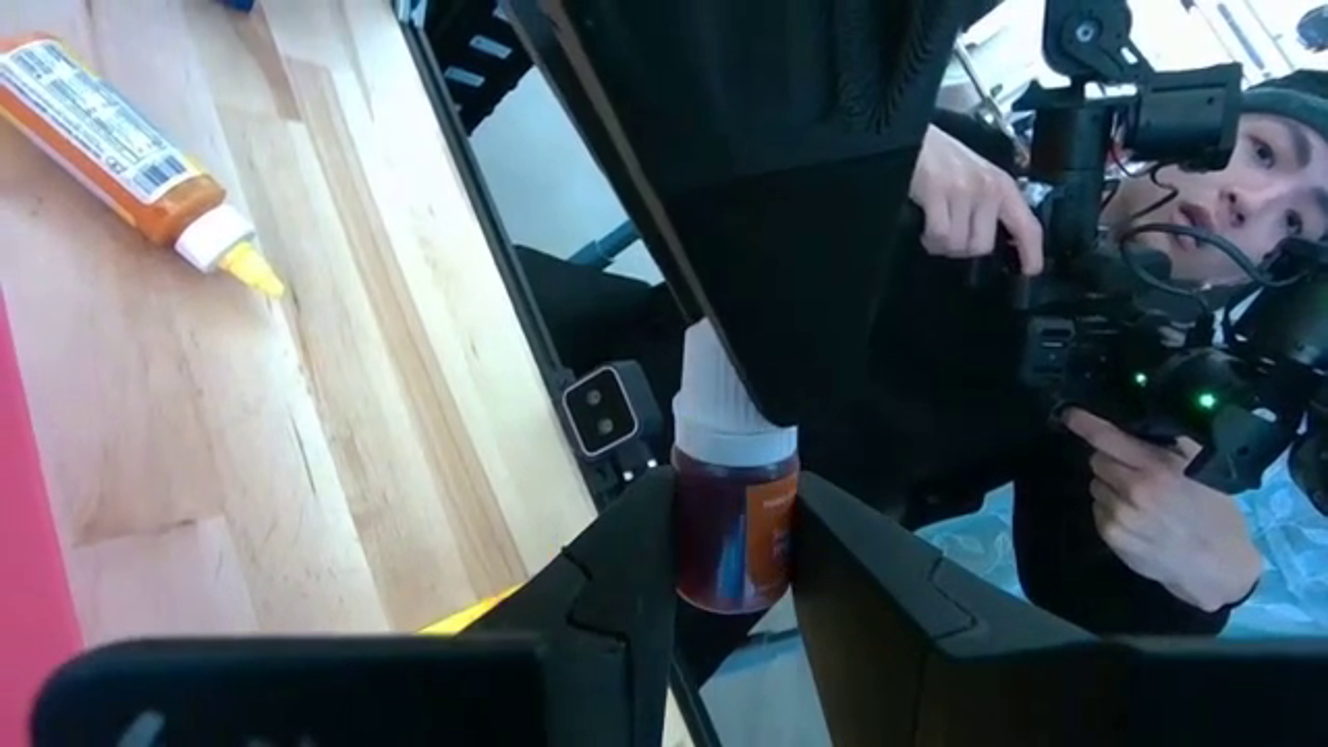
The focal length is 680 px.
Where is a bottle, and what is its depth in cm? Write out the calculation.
Location: (63, 106)
Endpoints: (107, 204), (165, 139)
Size in pixels = √((165 − 107)² + (204 − 139)²) = 87 px
Actual size ≈ 3.3 cm
Depth = focal length × actual size / size in pixels = 680 × 3.3 / 87 = 25.8 cm
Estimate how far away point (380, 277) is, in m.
0.36
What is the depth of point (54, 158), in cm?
26.3
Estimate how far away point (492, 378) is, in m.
0.38
